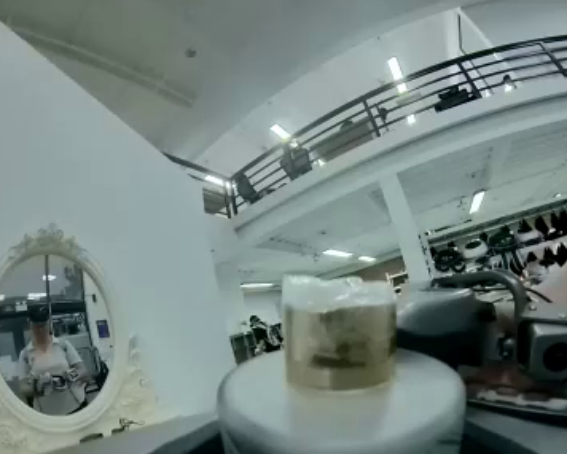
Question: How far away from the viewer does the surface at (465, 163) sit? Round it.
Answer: about 256 cm

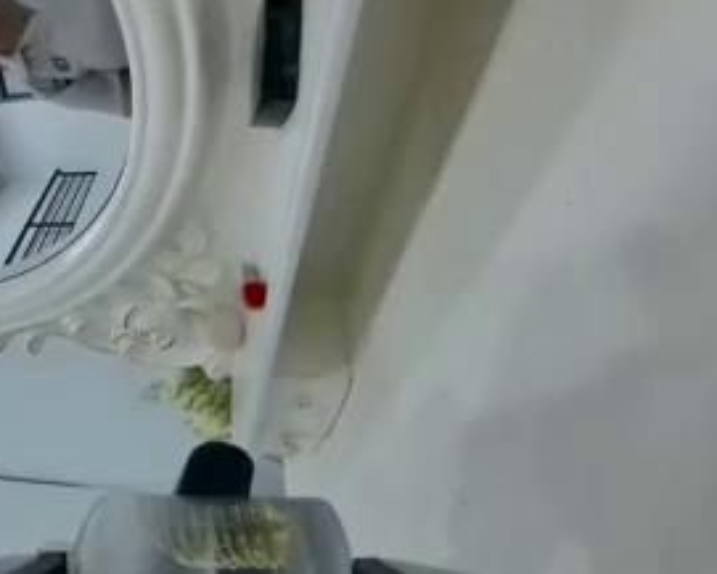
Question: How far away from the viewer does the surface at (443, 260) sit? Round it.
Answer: about 24 cm

